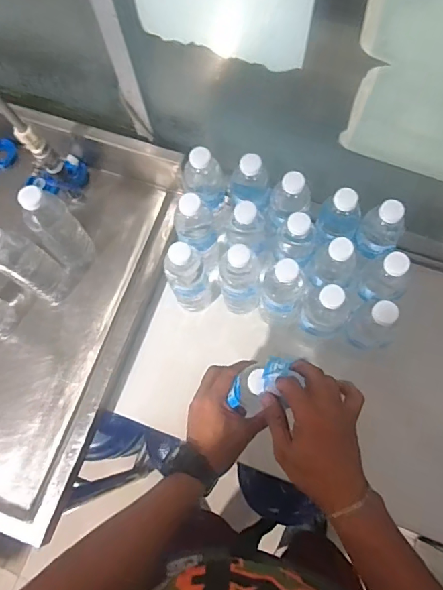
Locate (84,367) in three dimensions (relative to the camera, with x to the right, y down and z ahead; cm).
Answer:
(-21.8, 11.6, 73.8)

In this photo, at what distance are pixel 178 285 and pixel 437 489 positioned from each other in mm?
520

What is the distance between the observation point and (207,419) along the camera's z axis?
1.936ft

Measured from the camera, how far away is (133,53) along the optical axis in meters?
0.604

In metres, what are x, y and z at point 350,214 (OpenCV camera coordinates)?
(0.191, -0.119, 0.682)

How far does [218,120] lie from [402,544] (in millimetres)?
580

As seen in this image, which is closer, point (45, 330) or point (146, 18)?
point (146, 18)

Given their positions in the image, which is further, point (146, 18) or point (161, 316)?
point (161, 316)

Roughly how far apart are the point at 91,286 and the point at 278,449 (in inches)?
18.08

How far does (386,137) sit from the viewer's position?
577 mm

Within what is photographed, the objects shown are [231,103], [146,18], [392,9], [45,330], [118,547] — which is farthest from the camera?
[45,330]

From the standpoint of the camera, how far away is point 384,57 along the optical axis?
0.478 m

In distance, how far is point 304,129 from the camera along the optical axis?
669 mm

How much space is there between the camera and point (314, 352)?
80.3 cm

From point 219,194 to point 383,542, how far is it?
19.91 inches

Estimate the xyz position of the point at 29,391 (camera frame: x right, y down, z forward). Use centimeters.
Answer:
(-31.7, 15.9, 76.0)

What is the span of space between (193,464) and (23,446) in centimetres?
31.6

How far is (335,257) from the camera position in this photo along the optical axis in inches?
24.47

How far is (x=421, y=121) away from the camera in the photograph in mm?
533

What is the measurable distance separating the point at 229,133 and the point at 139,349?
381 millimetres

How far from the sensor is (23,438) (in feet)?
2.370

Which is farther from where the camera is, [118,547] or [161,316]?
[161,316]

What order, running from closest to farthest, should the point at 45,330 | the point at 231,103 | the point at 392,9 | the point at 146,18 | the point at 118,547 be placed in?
the point at 392,9 < the point at 118,547 < the point at 146,18 < the point at 231,103 < the point at 45,330
